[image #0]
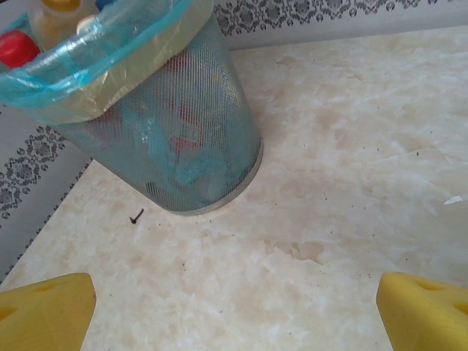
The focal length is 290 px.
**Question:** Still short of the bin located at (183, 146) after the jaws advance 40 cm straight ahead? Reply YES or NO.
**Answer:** NO

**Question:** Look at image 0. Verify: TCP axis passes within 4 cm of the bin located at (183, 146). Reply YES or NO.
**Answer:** NO

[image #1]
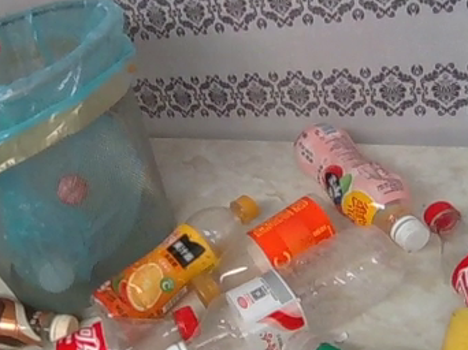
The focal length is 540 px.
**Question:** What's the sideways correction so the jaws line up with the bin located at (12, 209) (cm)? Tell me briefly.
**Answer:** Roughly 14.8 cm left.

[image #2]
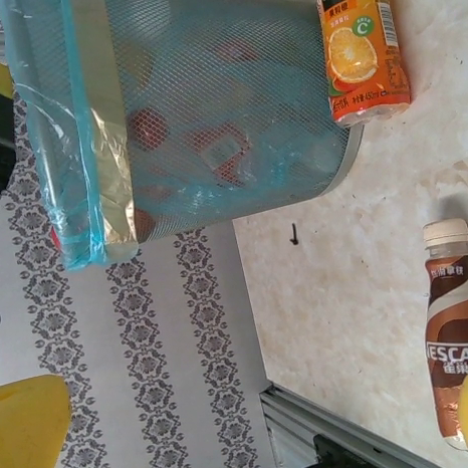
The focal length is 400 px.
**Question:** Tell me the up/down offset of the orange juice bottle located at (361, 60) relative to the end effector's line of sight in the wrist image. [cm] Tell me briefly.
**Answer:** Approximately 6.9 cm up.

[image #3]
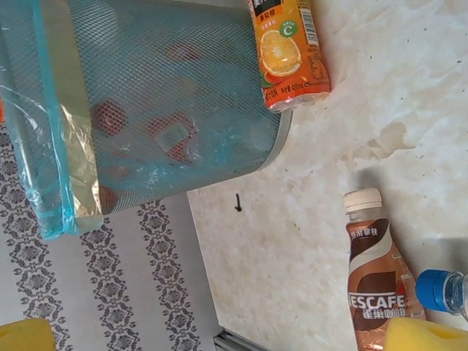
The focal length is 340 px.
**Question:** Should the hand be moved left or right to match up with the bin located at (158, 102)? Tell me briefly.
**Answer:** Should be left.

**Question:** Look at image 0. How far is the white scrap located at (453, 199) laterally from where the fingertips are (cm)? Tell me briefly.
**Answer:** Something like 24.4 cm right.

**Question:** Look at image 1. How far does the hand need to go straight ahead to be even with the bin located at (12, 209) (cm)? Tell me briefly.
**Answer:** About 34.0 cm, forward only.

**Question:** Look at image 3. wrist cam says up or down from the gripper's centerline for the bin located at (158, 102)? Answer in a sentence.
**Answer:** That's a move up.

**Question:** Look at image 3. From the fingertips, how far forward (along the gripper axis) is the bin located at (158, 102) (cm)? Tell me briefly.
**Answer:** 26.4 cm forward.

